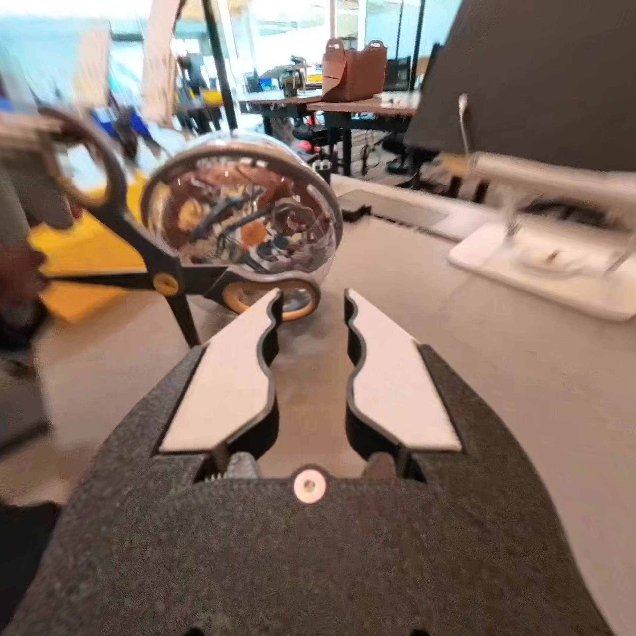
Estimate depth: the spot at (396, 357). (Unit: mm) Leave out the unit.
89

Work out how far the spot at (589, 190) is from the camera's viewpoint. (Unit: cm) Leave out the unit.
25.9

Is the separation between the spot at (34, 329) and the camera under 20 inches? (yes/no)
yes

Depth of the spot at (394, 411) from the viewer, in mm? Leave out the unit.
72

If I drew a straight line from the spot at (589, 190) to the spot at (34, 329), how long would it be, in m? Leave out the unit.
0.513

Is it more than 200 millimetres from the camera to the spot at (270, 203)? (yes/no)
yes

